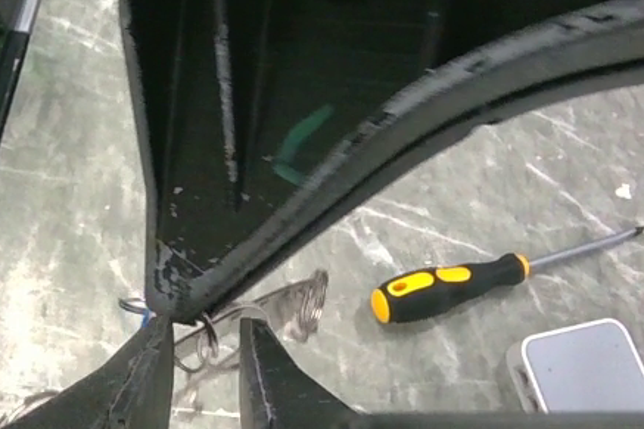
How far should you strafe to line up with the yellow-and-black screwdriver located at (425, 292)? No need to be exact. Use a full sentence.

The left/right gap between the gripper fingers and the yellow-and-black screwdriver located at (425, 292) measures 12 centimeters right.

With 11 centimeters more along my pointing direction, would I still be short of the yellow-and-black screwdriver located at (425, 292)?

Yes.

